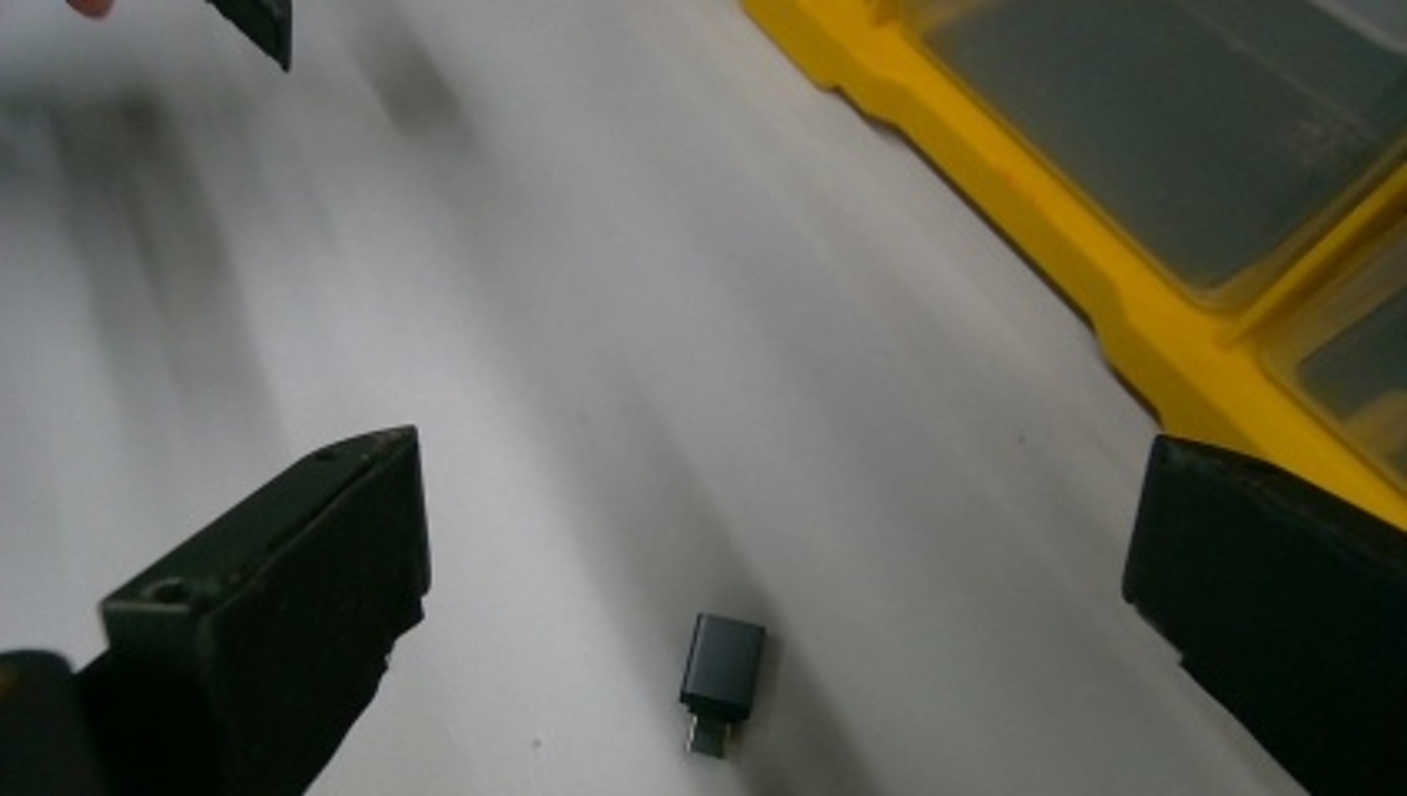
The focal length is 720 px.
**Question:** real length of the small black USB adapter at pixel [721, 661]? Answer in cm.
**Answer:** I'd guess 2.6 cm.

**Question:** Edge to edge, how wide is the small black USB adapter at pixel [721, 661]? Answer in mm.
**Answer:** 14 mm

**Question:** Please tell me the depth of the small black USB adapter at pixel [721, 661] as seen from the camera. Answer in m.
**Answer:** I'd estimate 0.146 m.

